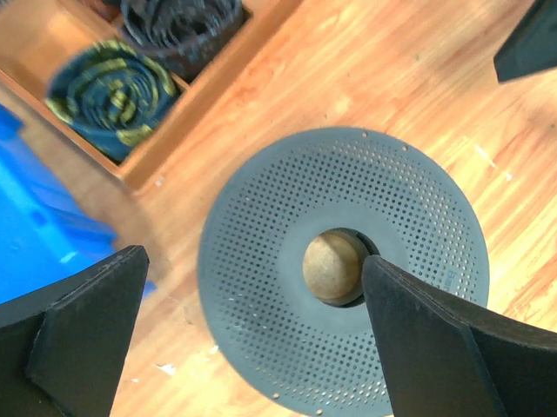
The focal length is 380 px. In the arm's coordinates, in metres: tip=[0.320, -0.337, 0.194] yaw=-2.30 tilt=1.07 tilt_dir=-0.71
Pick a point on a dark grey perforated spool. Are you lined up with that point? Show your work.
Dark grey perforated spool: at (339, 177)
Where the gripper would land, going straight down: (259, 270)
Offset right in the image ~ 0.055 m
Offset up in the image ~ 0.066 m
Image right, in the arm's axes = (cos(yaw), sin(yaw)) = (cos(-2.30), sin(-2.30)) = (-0.666, -0.746)
Image up, in the arm's axes = (-sin(yaw), cos(yaw)) = (0.746, -0.666)
Move = offset right * image right + offset up * image up = 0.055 * (-0.666, -0.746) + 0.066 * (0.746, -0.666) = (0.013, -0.085) m
Target = tip + move = (0.320, -0.337) + (0.013, -0.085) = (0.333, -0.422) m
Length of the move = sqrt(0.013**2 + (-0.085)**2) = 0.086 m
Lined up (within 0.02 m)? 0.086 >= 0.02, so no
